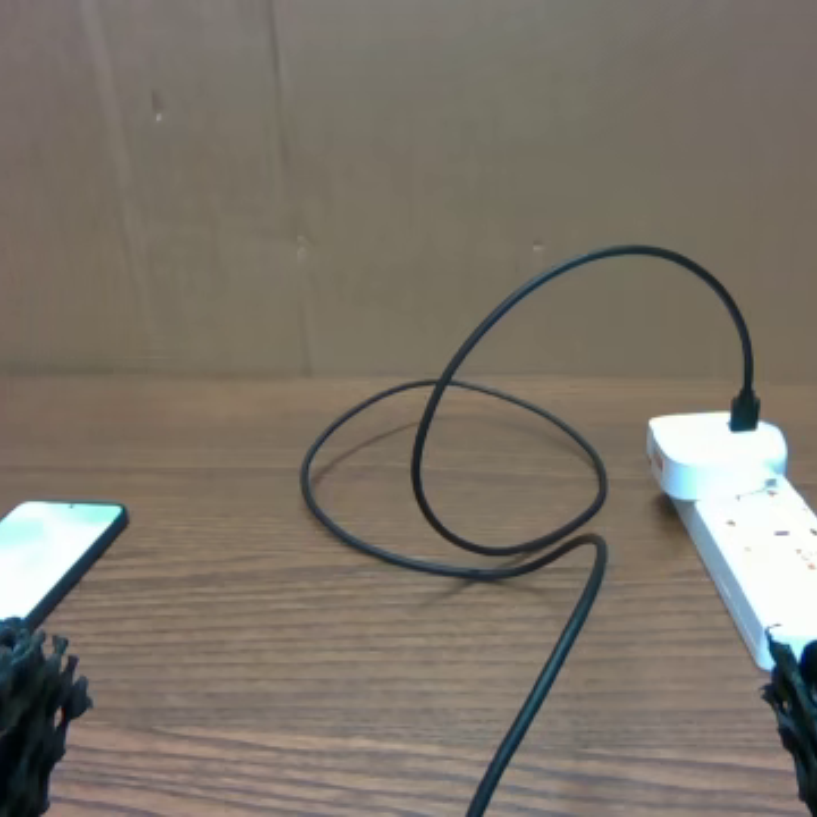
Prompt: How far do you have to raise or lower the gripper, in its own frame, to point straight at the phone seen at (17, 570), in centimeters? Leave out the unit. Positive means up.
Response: -17.5

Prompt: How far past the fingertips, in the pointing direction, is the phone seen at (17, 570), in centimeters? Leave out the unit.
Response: 25.0

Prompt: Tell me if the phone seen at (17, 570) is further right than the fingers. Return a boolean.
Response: False

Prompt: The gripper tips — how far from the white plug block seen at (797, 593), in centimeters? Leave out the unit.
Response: 29.6

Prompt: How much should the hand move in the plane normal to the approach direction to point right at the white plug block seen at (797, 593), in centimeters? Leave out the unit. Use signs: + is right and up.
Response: (16.4, -14.6)

